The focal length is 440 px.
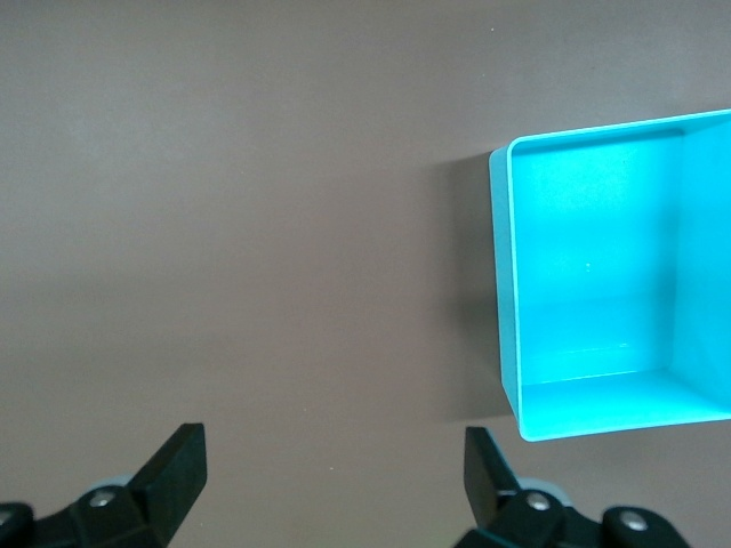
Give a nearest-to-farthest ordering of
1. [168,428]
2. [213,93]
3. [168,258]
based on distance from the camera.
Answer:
[213,93], [168,258], [168,428]

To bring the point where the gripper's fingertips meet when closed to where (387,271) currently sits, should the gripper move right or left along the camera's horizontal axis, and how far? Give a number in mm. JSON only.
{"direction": "right", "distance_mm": 34}

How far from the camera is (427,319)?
552mm

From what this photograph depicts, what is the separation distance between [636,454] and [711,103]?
453mm

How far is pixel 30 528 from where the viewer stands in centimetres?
10.2

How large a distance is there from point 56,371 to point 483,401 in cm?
56.0

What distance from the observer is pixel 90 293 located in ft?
1.786

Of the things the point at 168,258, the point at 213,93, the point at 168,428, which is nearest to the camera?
the point at 213,93

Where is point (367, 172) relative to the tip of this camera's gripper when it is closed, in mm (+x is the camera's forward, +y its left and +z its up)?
(345, -9, 178)

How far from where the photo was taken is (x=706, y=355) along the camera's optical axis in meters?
0.501

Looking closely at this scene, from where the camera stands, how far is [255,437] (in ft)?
1.950

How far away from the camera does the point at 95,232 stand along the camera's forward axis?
20.68 inches

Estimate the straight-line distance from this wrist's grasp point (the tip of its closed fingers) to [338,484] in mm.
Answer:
506

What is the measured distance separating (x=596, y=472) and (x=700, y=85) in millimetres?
501

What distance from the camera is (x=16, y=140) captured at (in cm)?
50.0

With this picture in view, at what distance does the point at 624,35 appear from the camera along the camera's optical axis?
1.550ft

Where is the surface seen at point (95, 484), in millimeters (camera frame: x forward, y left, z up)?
(614, 383, -293)

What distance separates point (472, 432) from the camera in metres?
0.141

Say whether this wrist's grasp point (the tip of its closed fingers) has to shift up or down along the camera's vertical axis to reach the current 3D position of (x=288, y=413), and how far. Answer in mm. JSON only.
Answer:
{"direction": "down", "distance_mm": 124}

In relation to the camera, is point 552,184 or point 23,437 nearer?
point 552,184

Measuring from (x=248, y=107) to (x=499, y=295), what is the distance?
36.2 centimetres

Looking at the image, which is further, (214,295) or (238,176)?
(214,295)

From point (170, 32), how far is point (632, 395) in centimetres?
66.4

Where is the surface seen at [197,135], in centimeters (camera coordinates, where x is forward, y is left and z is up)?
(49.8, 19.4, 15.9)

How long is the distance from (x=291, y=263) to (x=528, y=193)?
290mm

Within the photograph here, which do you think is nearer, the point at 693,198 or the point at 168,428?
the point at 693,198

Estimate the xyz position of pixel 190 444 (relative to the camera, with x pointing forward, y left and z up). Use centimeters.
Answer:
(13.7, 5.5, -5.3)
